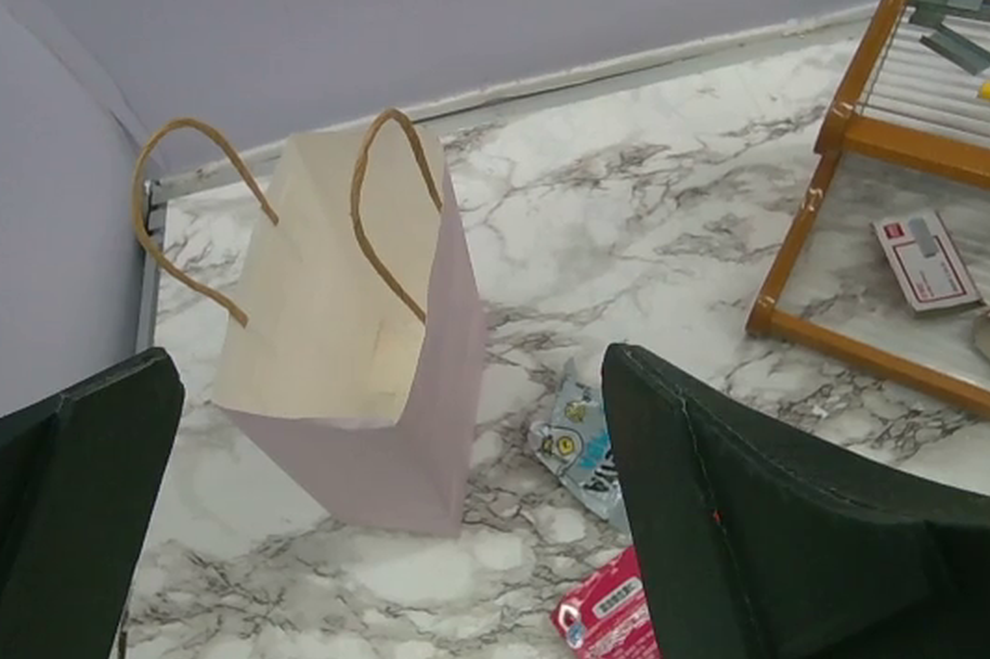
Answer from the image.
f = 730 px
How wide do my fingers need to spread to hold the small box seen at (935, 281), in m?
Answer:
The small box seen at (935, 281): about 0.041 m.
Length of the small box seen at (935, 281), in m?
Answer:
About 0.067 m, I think.
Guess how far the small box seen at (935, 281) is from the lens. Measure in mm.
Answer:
Depth: 451 mm.
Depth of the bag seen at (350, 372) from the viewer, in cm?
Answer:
That's 50.8 cm.
